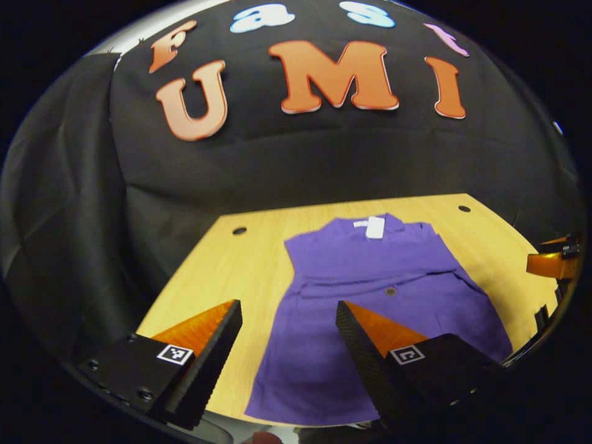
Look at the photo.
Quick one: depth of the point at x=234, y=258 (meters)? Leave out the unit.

0.554

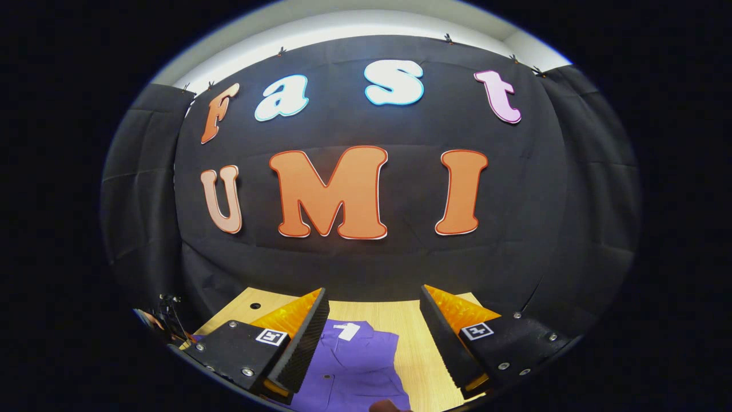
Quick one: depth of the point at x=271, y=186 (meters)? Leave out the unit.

0.524

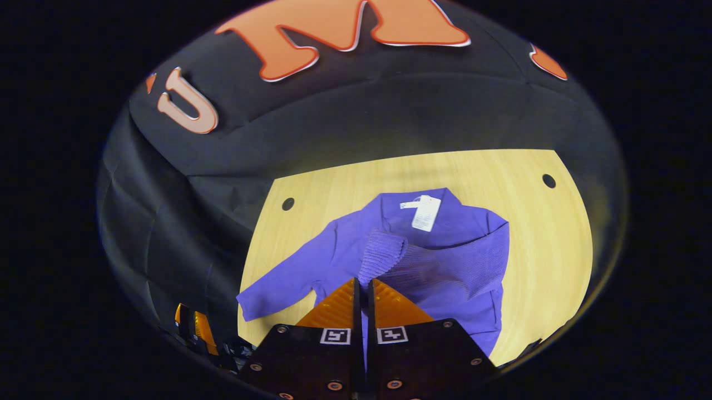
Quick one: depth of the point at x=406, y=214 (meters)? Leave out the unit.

0.419

